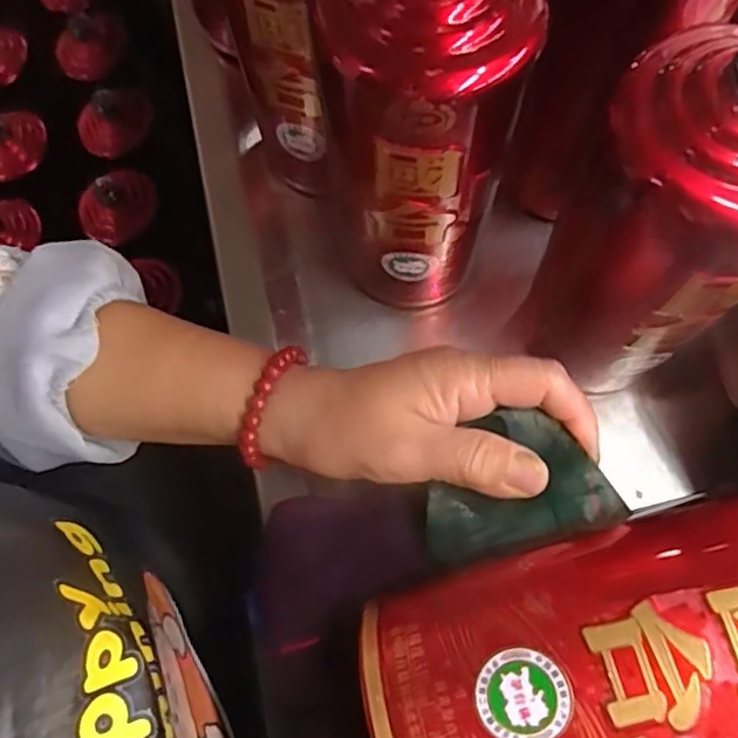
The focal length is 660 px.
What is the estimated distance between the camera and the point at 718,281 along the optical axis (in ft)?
0.748

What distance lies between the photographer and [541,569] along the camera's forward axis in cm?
22.6

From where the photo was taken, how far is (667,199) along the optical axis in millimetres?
227

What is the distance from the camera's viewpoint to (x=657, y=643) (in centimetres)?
18.8

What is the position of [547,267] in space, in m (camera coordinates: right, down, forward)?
(0.086, -0.048, 0.313)

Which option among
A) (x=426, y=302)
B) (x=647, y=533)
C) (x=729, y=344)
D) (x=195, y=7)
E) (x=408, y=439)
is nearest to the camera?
(x=647, y=533)

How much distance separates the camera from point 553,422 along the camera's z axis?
27.0 cm

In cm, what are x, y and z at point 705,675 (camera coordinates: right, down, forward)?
(9.6, 8.7, 18.3)

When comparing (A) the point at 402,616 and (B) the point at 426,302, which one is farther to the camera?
(B) the point at 426,302

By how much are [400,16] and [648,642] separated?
0.696ft

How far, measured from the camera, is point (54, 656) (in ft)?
0.634

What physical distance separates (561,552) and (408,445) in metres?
0.069

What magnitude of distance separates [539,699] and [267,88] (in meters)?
0.279

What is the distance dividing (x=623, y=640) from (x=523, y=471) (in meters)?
0.078

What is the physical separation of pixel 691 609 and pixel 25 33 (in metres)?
0.840

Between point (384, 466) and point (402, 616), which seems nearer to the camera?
point (402, 616)

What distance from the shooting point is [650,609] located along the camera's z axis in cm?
19.3

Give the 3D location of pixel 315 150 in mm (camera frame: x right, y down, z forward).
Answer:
(-27, -115, 354)

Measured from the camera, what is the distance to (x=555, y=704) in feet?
0.628

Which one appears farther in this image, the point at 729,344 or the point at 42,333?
the point at 729,344

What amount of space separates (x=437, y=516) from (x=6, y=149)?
0.616 meters

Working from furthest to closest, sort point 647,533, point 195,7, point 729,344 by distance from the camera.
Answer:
point 195,7
point 729,344
point 647,533

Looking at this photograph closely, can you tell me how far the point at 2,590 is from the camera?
192mm
